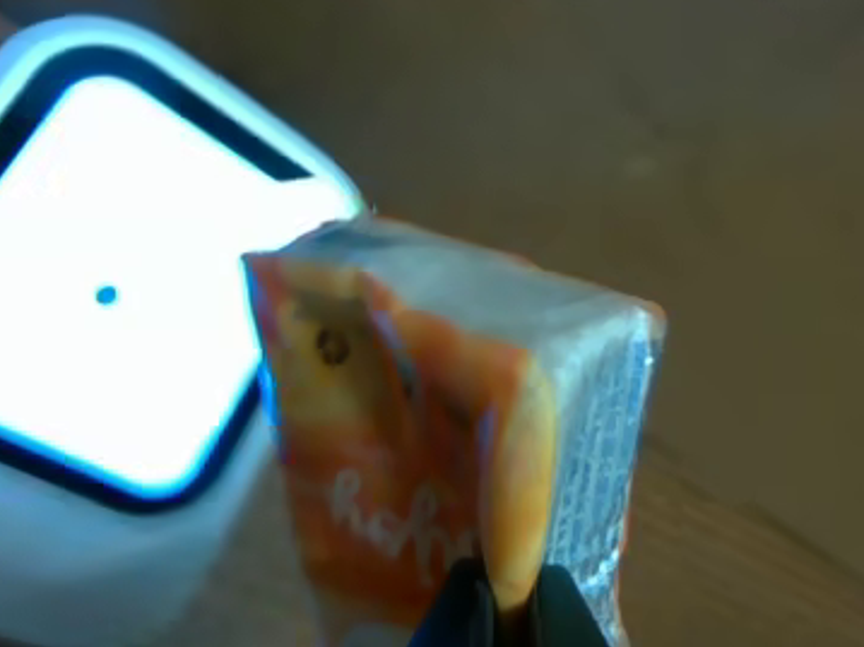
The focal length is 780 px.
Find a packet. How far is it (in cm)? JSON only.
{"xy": [460, 376], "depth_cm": 9.3}
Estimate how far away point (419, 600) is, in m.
0.110
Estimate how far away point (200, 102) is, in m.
0.164
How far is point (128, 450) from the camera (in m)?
0.153
